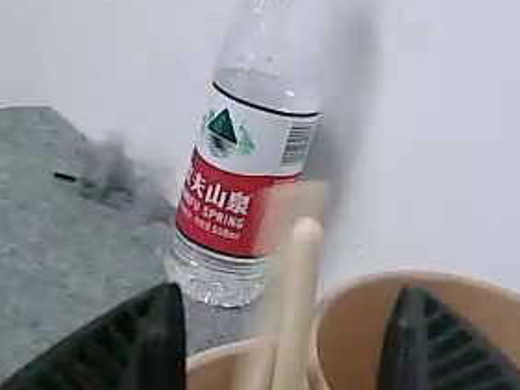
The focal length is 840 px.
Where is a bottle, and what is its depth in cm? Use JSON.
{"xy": [265, 121], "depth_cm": 41.9}
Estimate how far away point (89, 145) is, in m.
0.588
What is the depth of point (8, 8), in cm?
65.4
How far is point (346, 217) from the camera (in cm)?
46.1
